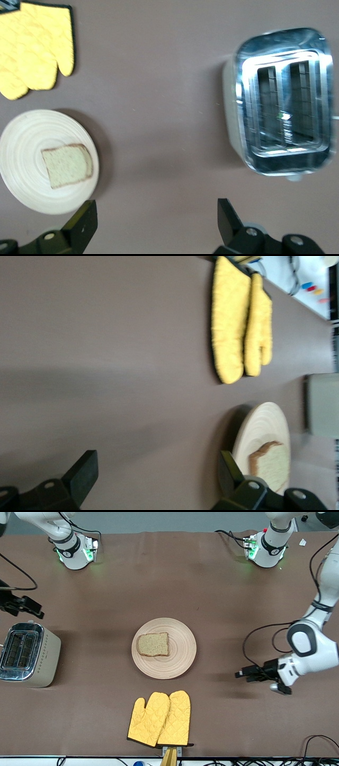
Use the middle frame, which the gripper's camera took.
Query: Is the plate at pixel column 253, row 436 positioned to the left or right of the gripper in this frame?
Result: Right
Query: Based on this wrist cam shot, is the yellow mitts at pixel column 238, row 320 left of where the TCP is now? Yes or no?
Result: No
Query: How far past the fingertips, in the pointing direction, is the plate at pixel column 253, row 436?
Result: Roughly 246 millimeters
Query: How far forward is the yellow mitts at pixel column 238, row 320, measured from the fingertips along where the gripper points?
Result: Roughly 260 millimeters
